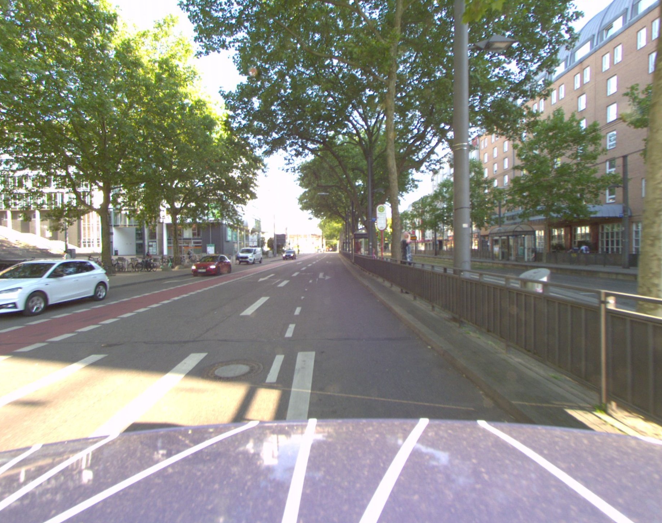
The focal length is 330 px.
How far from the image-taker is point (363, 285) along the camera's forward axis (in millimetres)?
13446

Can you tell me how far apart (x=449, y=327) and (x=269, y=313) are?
4.50m

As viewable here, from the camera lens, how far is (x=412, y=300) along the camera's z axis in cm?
852

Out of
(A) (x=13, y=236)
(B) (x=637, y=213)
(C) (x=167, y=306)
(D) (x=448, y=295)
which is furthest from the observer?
(A) (x=13, y=236)

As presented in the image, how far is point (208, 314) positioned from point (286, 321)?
2465 mm

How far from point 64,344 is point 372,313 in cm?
657

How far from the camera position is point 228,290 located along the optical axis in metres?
13.9

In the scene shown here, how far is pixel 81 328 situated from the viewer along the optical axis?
736 cm

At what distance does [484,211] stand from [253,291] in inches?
1205

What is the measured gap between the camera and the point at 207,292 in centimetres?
1321

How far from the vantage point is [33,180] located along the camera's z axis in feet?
72.3

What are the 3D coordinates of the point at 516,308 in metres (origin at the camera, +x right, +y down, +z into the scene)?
(2.15, 0.55, 3.97)

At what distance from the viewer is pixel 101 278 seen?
1086cm

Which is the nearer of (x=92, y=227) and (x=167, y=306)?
(x=167, y=306)

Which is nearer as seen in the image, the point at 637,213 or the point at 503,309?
the point at 503,309

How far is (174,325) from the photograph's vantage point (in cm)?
747

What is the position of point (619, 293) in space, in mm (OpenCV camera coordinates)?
(9999, 1107, 12088)

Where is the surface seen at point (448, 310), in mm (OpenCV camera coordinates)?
(2110, 884, 6122)

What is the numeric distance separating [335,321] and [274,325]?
1389 mm

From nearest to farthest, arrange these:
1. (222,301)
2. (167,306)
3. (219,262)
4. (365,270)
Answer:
1. (167,306)
2. (222,301)
3. (365,270)
4. (219,262)

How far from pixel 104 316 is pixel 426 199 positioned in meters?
56.0

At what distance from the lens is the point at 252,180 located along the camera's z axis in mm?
37657

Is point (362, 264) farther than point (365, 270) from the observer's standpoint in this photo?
Yes
